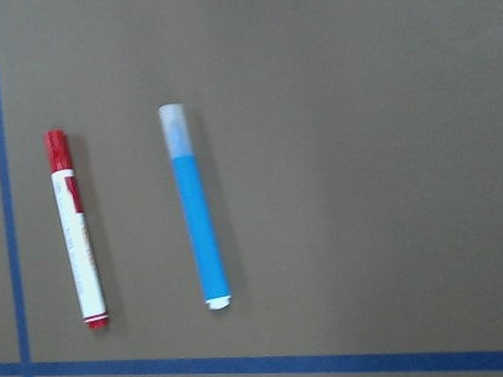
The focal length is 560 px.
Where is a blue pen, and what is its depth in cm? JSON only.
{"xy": [215, 287], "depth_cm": 33.6}
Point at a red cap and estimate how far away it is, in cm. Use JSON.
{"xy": [56, 144], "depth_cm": 39.6}
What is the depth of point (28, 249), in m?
0.424
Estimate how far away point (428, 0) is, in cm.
29.9
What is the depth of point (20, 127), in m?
0.428
